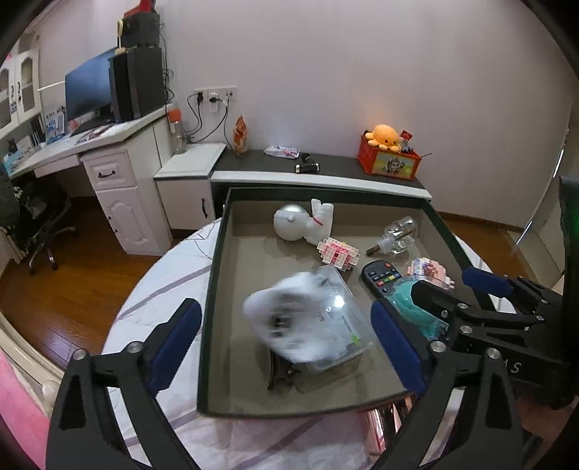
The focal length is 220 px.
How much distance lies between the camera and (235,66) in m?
0.902

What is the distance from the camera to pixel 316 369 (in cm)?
14.7

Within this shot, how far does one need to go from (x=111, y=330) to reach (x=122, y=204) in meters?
0.947

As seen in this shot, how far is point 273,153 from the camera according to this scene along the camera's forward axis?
1.189 metres

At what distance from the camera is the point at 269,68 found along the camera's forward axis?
0.920 metres

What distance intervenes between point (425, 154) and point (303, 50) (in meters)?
1.030

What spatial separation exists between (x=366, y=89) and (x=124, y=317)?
4.496 ft

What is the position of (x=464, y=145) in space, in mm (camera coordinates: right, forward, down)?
(1319, 1125, -681)

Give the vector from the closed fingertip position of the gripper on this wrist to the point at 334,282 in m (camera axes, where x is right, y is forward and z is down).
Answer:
(0.046, 0.066, 0.006)

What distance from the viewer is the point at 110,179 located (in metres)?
0.757

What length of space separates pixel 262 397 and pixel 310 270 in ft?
0.471

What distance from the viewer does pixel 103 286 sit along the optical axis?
3.055 ft

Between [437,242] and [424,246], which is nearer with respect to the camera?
[437,242]

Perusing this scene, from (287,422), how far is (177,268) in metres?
0.198

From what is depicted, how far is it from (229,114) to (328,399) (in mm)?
1311

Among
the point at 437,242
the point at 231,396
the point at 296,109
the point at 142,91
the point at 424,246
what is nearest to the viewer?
the point at 231,396

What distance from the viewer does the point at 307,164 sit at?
41.47 inches

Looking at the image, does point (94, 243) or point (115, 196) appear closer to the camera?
point (115, 196)

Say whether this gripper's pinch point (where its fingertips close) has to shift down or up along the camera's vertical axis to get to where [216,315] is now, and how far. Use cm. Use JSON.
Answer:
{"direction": "down", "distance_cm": 2.9}

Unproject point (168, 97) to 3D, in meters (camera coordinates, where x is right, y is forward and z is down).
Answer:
(-0.674, 0.978, -0.819)

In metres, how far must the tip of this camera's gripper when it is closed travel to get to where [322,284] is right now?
0.071

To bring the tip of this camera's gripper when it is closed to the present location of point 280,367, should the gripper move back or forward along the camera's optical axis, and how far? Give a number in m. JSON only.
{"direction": "forward", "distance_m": 0.033}

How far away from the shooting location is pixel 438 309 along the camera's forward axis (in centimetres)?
10.9

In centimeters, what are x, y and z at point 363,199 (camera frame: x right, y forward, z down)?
(10.4, 27.9, -5.2)

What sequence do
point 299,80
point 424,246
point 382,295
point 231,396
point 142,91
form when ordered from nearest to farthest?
point 231,396
point 382,295
point 424,246
point 142,91
point 299,80

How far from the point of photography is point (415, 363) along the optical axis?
62 mm

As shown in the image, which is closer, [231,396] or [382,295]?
[231,396]
